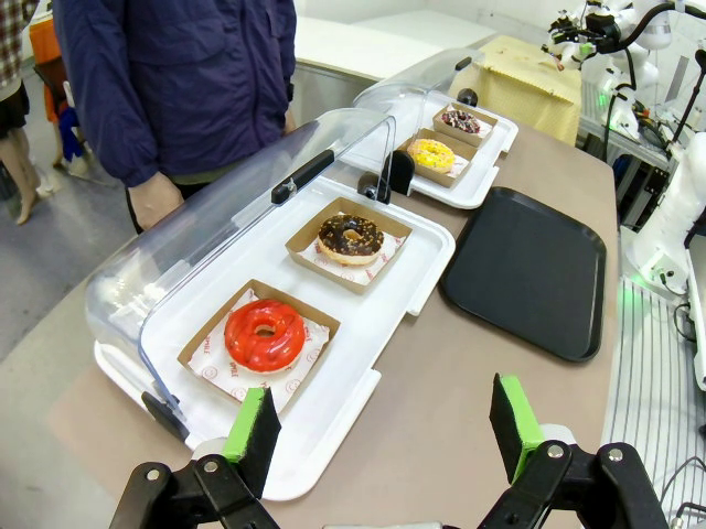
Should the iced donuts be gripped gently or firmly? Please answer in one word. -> Gently
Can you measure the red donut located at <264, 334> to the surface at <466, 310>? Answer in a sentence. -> It's about 26.8 cm.
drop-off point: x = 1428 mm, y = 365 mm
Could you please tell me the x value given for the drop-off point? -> The x value given for the drop-off point is 1428 mm.
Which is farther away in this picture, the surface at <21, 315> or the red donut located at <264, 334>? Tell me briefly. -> Looks like the surface at <21, 315>.
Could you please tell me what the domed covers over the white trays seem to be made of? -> They seem to be made of clear plastic.
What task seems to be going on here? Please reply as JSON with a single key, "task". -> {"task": "picking up donuts from covered display trays with a robotic gripper"}
